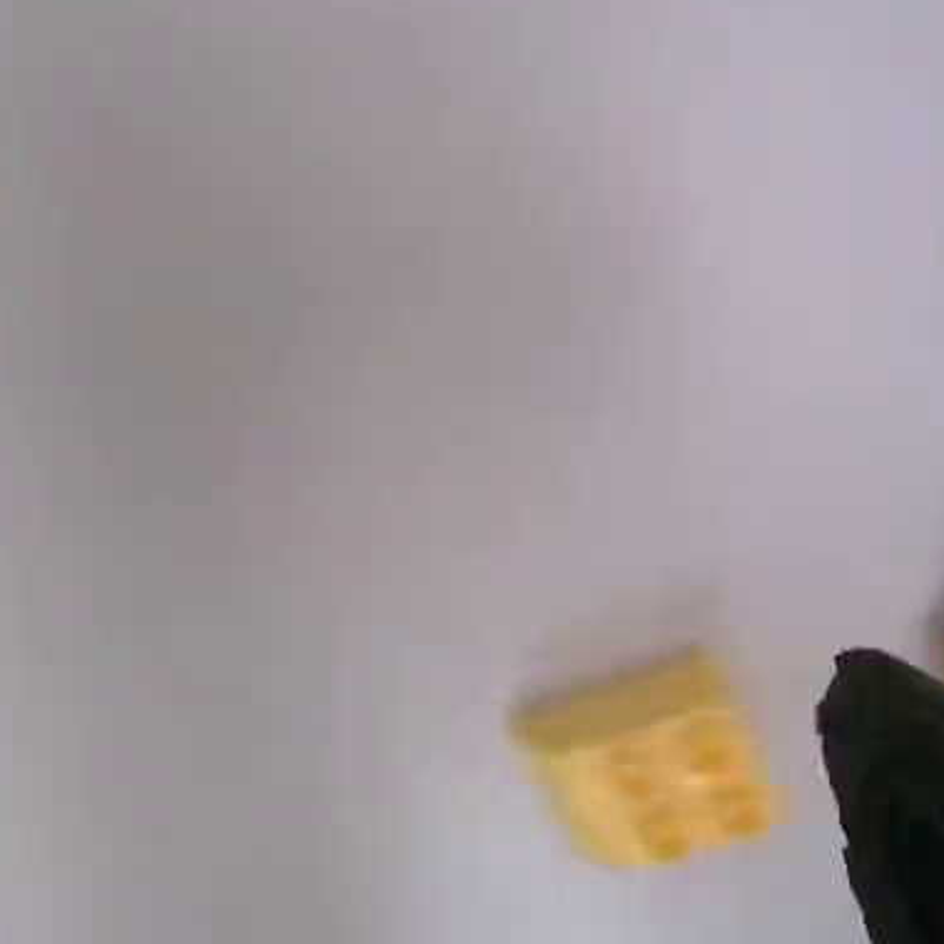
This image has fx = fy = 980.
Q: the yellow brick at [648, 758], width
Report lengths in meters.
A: Approximately 0.046 m.
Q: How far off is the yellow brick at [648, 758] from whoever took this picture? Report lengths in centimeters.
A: 19.7 cm, roughly.
